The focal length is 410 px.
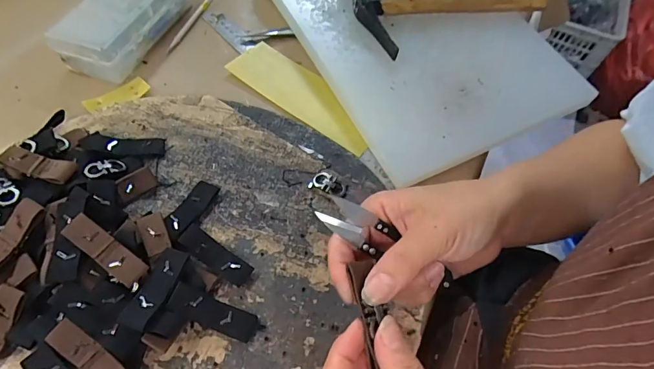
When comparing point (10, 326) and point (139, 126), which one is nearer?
point (10, 326)

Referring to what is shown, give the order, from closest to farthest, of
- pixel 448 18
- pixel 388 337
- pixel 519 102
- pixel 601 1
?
1. pixel 388 337
2. pixel 519 102
3. pixel 448 18
4. pixel 601 1

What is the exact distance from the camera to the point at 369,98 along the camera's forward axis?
1.387 feet

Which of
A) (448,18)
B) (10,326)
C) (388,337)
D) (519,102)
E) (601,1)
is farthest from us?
(601,1)

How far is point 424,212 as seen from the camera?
9.61 inches

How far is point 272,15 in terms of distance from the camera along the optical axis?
0.544m

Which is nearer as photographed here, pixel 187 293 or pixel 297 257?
pixel 187 293

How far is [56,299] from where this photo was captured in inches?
10.60

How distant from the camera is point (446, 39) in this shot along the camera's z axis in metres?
0.468

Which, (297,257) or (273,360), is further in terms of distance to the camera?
(297,257)

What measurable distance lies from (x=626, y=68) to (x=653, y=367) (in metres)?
1.442

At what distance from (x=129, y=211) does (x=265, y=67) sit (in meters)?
0.221

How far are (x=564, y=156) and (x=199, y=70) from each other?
37.8 cm

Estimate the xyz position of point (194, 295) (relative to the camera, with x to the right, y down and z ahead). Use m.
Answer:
(-0.094, 0.079, 0.291)

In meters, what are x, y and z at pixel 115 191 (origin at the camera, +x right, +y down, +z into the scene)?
(-0.172, 0.006, 0.333)

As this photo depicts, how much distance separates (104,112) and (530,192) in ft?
1.256

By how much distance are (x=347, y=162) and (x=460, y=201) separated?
15.2 cm

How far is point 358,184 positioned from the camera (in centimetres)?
37.3

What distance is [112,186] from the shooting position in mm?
331

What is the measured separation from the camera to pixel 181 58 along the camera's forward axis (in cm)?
47.3

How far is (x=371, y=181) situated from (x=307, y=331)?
14.5cm

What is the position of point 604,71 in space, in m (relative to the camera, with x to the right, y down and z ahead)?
(0.902, -0.366, 1.331)

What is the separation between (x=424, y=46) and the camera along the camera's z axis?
453 millimetres
